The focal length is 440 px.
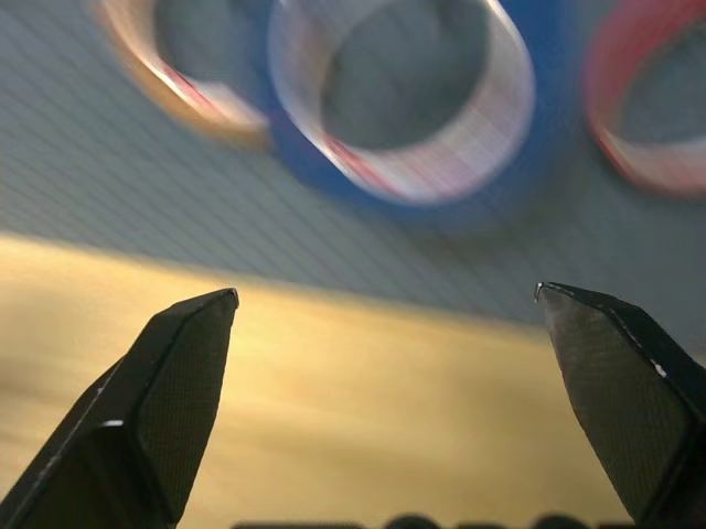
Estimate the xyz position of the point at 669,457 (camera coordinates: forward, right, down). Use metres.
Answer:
(0.062, 0.046, 0.028)

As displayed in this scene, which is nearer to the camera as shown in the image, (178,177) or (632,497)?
(632,497)

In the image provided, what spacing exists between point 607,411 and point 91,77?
324 mm

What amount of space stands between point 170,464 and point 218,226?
29.1cm

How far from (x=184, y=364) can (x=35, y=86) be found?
1.031 ft

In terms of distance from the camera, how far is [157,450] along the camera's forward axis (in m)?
0.064

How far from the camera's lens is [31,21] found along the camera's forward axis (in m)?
0.257

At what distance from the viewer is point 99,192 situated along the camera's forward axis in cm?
34.8

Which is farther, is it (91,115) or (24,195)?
(24,195)

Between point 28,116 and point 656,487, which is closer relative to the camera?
point 656,487

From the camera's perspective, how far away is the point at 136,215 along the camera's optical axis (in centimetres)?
35.5

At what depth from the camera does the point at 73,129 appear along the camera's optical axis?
30.9 centimetres

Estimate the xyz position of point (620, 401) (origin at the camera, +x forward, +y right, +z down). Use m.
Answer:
(0.073, 0.046, 0.023)

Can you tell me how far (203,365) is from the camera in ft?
0.272

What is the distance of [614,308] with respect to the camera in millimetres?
79

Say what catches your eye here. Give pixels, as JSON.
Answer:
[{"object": "blue tape", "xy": [408, 99]}]

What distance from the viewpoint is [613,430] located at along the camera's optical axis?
7.5 cm
